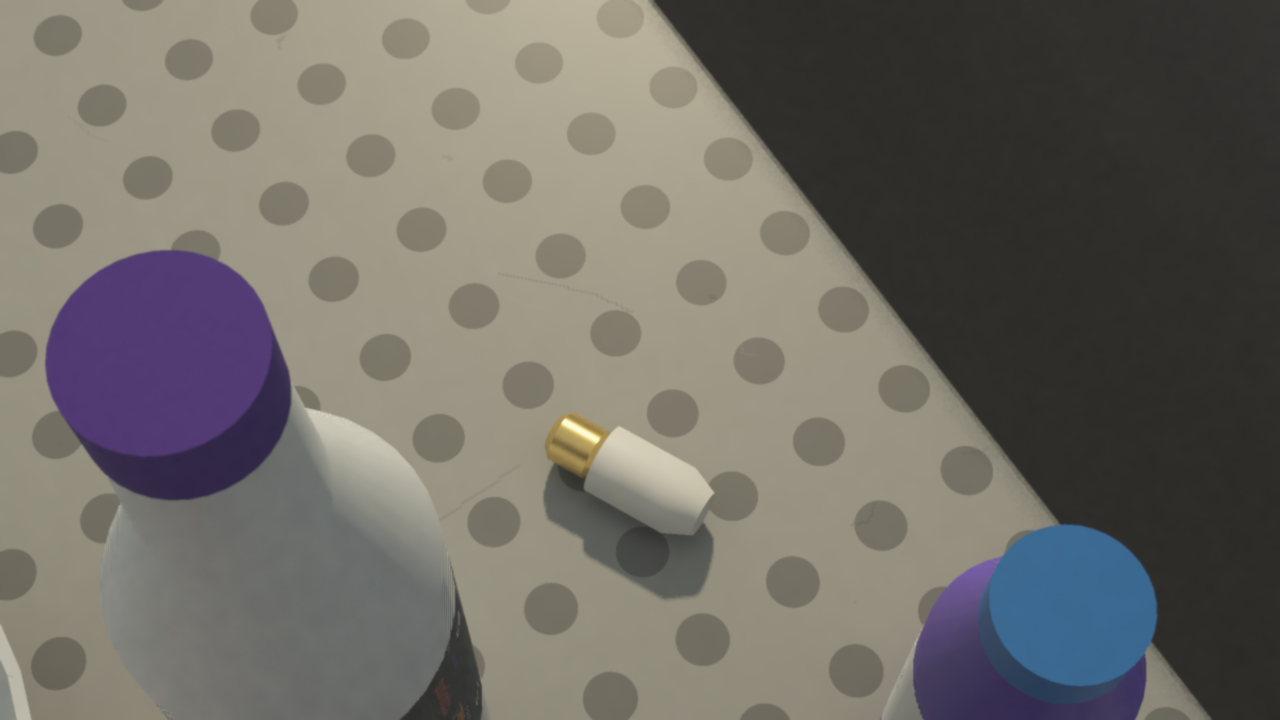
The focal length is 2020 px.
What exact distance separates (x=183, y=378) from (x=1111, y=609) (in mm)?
178

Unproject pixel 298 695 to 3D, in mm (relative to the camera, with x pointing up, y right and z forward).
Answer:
(-55, -56, 335)

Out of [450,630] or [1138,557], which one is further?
[1138,557]

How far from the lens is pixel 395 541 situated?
1.105 ft

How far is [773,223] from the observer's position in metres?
0.537

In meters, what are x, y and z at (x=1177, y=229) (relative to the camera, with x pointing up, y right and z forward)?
(0.039, 0.160, 0.601)

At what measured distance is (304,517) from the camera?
1.004 ft

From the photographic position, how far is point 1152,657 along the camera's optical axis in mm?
490

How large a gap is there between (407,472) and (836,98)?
455mm

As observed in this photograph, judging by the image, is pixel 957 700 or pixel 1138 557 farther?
pixel 1138 557

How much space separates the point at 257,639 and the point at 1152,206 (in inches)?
14.50

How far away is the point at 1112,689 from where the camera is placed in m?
0.376

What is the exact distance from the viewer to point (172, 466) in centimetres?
26.7

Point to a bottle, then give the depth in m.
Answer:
(1035, 636), 0.360 m

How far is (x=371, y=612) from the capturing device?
0.333 metres

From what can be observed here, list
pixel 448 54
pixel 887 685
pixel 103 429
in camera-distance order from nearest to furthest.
1. pixel 103 429
2. pixel 887 685
3. pixel 448 54

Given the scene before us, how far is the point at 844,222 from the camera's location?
841 millimetres

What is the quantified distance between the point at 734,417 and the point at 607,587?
0.181 ft
